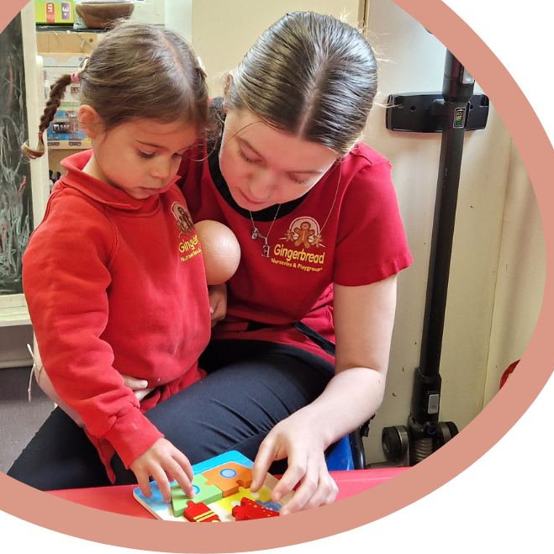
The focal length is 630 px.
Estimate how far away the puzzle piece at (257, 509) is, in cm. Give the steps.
Opposite edges: (232, 516), (279, 511)
Real size ≈ 5.1 cm
Size in pixels = √((279 − 232)² + (516 − 511)²) = 47 px
Distance = focal length × real size ÷ size in pixels = 630 × 5.1 ÷ 47 = 68.4 cm
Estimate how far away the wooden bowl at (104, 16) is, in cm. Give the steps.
Opposite edges: (75, 12), (132, 12)
Real size ≈ 18.9 cm
Size in pixels = 132 − 75 = 57 px
Distance = focal length × real size ÷ size in pixels = 630 × 18.9 ÷ 57 = 208.9 cm
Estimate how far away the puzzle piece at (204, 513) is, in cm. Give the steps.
Opposite edges: (183, 514), (218, 516)
Real size ≈ 3.9 cm
Size in pixels = √((218 − 183)² + (516 − 514)²) = 35 px
Distance = focal length × real size ÷ size in pixels = 630 × 3.9 ÷ 35 = 70.2 cm
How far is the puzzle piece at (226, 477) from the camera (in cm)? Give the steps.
Opposite edges: (209, 484), (250, 468)
Real size ≈ 5.3 cm
Size in pixels = √((250 − 209)² + (484 − 468)²) = 44 px
Distance = focal length × real size ÷ size in pixels = 630 × 5.3 ÷ 44 = 75.9 cm
